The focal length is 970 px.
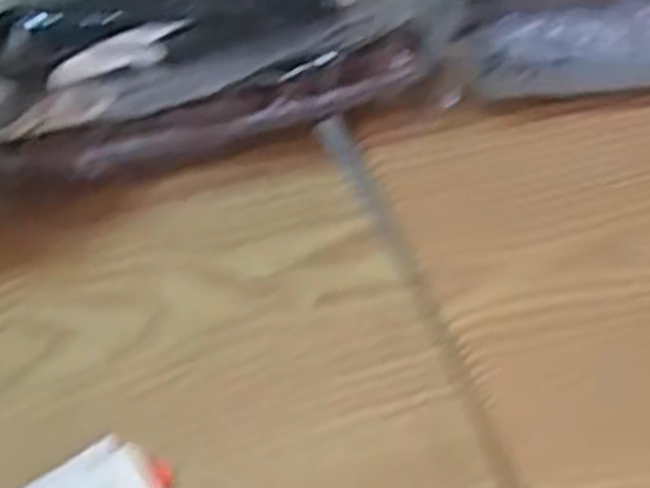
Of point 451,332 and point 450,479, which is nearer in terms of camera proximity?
point 450,479

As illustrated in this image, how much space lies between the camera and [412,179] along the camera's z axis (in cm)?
53.7

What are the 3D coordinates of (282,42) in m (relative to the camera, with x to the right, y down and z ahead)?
(-0.023, -0.110, 0.522)

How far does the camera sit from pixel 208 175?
0.546 m

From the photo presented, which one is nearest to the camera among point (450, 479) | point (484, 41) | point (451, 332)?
point (450, 479)

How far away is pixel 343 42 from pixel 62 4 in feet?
0.495

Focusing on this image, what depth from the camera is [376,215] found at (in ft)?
1.706

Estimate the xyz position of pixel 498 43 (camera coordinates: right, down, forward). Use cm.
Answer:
(9.6, -11.1, 53.7)

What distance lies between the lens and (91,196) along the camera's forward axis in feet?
1.734

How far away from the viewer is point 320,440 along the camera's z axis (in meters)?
0.427

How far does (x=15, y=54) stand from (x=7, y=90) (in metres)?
0.034

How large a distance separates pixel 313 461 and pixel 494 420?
3.10 inches

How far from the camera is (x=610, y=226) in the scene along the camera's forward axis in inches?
19.29

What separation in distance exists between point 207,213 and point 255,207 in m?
0.027

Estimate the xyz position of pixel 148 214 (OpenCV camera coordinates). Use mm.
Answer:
(-96, -16, 521)

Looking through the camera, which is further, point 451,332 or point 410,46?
point 410,46

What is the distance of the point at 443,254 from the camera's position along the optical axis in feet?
1.615

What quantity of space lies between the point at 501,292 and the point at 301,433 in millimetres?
118

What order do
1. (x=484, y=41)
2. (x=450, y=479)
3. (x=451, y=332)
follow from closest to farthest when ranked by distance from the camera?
(x=450, y=479)
(x=451, y=332)
(x=484, y=41)

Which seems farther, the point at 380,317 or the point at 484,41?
the point at 484,41

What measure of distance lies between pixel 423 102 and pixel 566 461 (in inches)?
9.41

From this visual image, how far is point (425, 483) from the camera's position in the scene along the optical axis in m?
0.409

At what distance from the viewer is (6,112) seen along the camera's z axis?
502 mm
